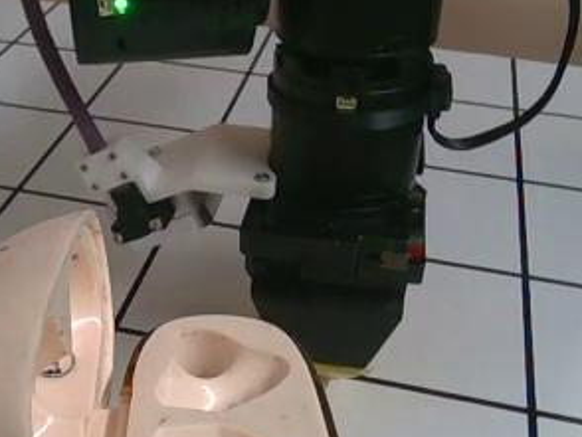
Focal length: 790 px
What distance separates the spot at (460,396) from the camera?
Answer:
Approximately 36.4 cm
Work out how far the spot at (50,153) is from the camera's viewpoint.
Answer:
Approximately 51.0 cm
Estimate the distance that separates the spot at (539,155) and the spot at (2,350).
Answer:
Approximately 52.7 cm
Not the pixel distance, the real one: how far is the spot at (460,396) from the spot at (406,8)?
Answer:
Approximately 18.5 cm
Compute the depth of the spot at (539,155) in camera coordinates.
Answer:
Approximately 55.1 cm
